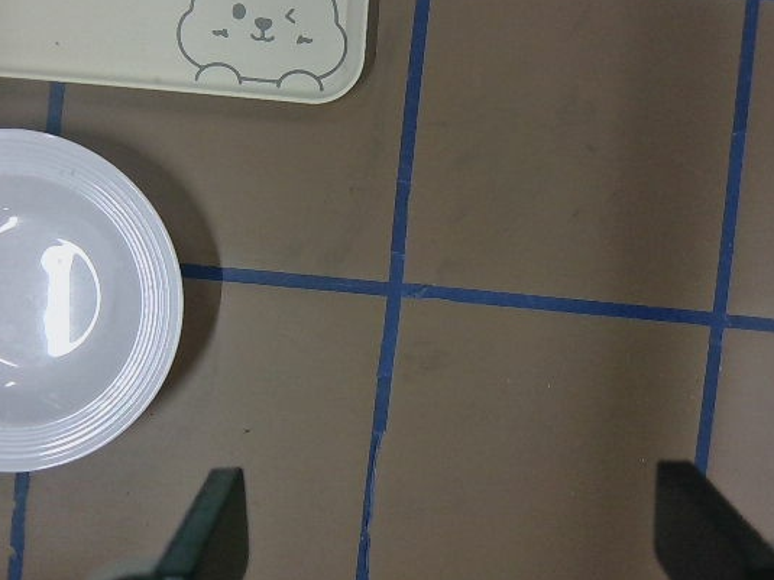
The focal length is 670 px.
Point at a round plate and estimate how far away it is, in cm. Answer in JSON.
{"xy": [57, 303], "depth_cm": 46.2}
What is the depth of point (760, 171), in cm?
49.2
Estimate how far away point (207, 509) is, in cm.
12.6
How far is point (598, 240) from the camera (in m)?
0.49
